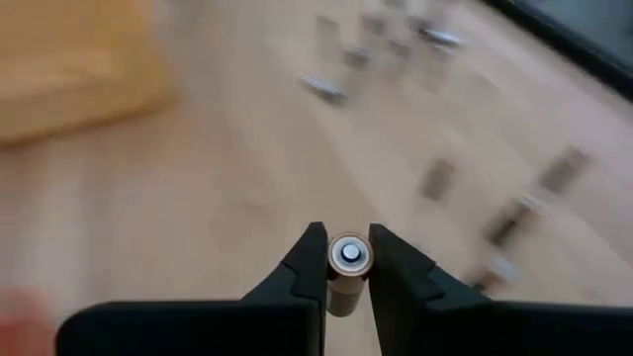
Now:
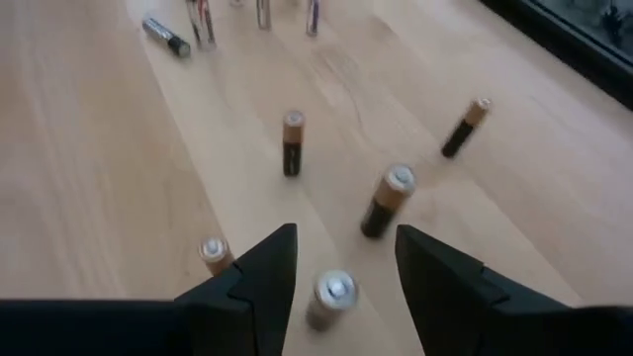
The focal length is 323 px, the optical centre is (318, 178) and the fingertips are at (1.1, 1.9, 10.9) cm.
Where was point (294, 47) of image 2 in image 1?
[419, 98]
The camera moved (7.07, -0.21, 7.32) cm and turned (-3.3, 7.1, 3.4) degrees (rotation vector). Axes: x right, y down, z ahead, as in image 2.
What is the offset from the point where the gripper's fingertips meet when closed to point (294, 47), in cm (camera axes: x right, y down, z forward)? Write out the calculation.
Same point in image 1: (419, 98)
Lens distortion: small
Without the rotation = (419, 98) rotated by (3.3, -7.1, -3.4) degrees = (372, 76)
Shift in x = 372 - 294 = 78 px
Pixels from centre = 372 - 318 = 54 px
Depth = (focal length · move right - pixels from centre · move ahead) / shift = (323 · 7.07 - 54 · 7.32) / 78 = (2283.61 - 395.28) / 78 = 1888.33 / 78 = 24.2 cm
Right of the camera = (x - centre x) · depth / focal length = (294 - 318) · 24.2 / 323 = -1.8 cm
Down from the camera = (y - centre y) · depth / focal length = (47 - 178) · 24.2 / 323 = -9.8 cm
From the fingertips = (right, down, depth) - fingertips = (-1.8, -9.8, 24.2) - (1.1, 1.9, 10.9) = (-2.9, -11.7, 13.3) cm
Between the fingers? no
